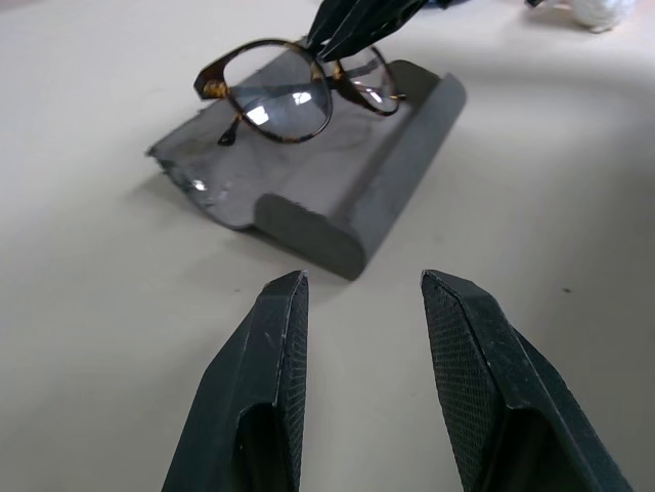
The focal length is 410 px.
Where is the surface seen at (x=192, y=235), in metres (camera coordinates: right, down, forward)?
(-0.064, -0.006, 0.192)

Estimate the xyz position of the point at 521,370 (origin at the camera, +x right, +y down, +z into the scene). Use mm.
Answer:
(31, 20, 64)

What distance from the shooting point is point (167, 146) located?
0.687ft

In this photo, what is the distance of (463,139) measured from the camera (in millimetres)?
246

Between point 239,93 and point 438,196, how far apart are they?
0.113 metres

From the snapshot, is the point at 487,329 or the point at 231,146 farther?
the point at 231,146

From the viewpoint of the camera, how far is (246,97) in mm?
166

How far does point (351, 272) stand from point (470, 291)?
0.314 ft

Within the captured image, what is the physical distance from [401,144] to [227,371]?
0.529 feet

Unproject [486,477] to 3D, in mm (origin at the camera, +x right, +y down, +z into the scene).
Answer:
(26, 38, 66)

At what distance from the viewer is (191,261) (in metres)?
0.182

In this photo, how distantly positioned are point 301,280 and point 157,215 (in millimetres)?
132

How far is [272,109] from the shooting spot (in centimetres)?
17.1

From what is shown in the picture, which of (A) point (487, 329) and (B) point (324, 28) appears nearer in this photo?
(A) point (487, 329)

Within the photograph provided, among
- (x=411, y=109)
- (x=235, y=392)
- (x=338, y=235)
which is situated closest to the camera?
(x=235, y=392)

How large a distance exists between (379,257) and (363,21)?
0.349ft

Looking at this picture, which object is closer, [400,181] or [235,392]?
[235,392]

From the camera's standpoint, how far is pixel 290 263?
18.3 cm

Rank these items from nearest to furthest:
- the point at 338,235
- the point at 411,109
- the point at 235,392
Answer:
the point at 235,392 < the point at 338,235 < the point at 411,109

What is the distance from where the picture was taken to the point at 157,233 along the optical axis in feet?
0.630

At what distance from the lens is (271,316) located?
0.076m

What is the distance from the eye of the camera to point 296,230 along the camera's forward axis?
7.02 inches
